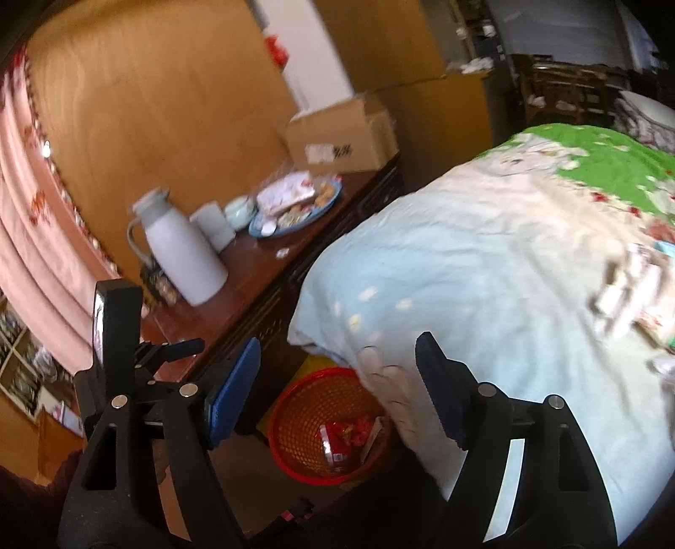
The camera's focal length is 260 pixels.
What distance is the surface at [548, 227] from the camera at in centimeters? Answer in a sentence.
The surface at [548, 227] has a depth from the camera of 22.0 cm.
From the camera's viewpoint, is the surface at [351, 247] closer in than the surface at [416, 369]?
No
I want to know how far the surface at [457, 317] is from the camera. Report lengths in centimeters. Answer in a sentence.
The camera is separated from the surface at [457, 317] by 21.0 cm.
I want the one farther from the camera, the surface at [425, 421] or the surface at [412, 206]. Answer in a sentence.
Of the surface at [425, 421] and the surface at [412, 206], the one with the larger depth is the surface at [412, 206].
Quick one: depth of the surface at [399, 371] in centimeters? Tell me briefly.
The depth of the surface at [399, 371] is 19.9 cm.
What is the Euclidean distance between the surface at [425, 421] and the surface at [412, 206] in centimeters? Answer in a sentence.
The 3D distance between the surface at [425, 421] and the surface at [412, 206] comes to 28.1 cm.
what's the real distance the surface at [548, 227] to the surface at [351, 247]
Report lengths in centimeters. Answer in a sentence.
The surface at [548, 227] and the surface at [351, 247] sit about 25.5 cm from each other.
If you stretched a string from the surface at [416, 369] straight to the surface at [457, 317], how long would it be in centimeters? Answer in a sentence.
The distance from the surface at [416, 369] to the surface at [457, 317] is 5.9 cm.
